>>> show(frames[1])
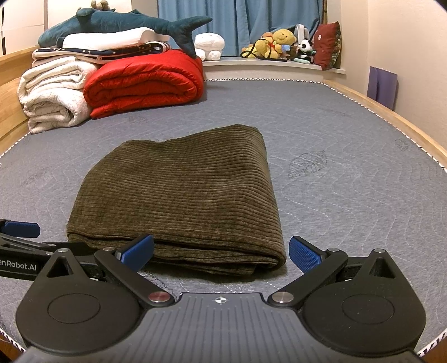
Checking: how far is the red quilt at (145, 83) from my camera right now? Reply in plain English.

The depth of the red quilt at (145, 83) is 818 mm.

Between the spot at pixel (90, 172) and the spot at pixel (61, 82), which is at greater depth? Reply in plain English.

Looking at the spot at pixel (90, 172) and the spot at pixel (61, 82), the one further back is the spot at pixel (61, 82).

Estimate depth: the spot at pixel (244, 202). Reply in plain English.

The scene depth at the spot at pixel (244, 202) is 269 mm.

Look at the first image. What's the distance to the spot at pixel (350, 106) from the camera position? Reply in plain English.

The range from the camera to the spot at pixel (350, 106) is 854 mm.

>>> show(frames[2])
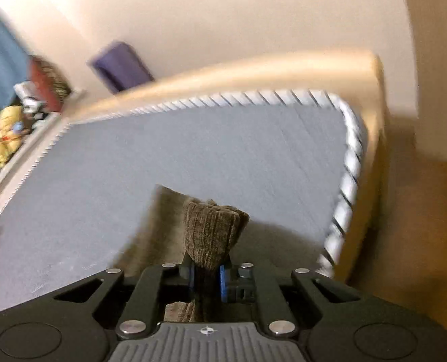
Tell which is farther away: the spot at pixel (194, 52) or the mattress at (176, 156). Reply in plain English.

Comparing the spot at pixel (194, 52) with the mattress at (176, 156), the object at greater depth is the spot at pixel (194, 52).

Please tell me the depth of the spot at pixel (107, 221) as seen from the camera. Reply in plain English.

The spot at pixel (107, 221) has a depth from the camera of 498 mm.

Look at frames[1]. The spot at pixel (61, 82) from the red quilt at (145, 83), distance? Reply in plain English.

The real-world distance between the spot at pixel (61, 82) and the red quilt at (145, 83) is approximately 552 mm.

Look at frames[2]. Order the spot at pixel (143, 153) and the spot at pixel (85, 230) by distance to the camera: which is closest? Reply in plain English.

Comparing the spot at pixel (143, 153) with the spot at pixel (85, 230), the nearer to the camera is the spot at pixel (85, 230).

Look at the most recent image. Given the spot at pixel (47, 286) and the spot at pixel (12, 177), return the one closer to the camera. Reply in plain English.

In the depth comparison of the spot at pixel (47, 286) and the spot at pixel (12, 177), the closer one is the spot at pixel (47, 286).

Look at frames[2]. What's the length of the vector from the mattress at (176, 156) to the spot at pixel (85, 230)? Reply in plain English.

The actual distance between the mattress at (176, 156) and the spot at pixel (85, 230) is close to 271 mm.

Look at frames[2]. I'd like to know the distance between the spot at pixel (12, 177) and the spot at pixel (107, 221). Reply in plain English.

The spot at pixel (12, 177) and the spot at pixel (107, 221) sit about 1208 mm from each other.

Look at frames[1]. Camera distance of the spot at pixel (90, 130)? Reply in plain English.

Seen from the camera, the spot at pixel (90, 130) lies at a depth of 768 mm.

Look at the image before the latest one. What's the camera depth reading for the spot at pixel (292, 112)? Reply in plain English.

The distance from the camera to the spot at pixel (292, 112) is 747 mm.

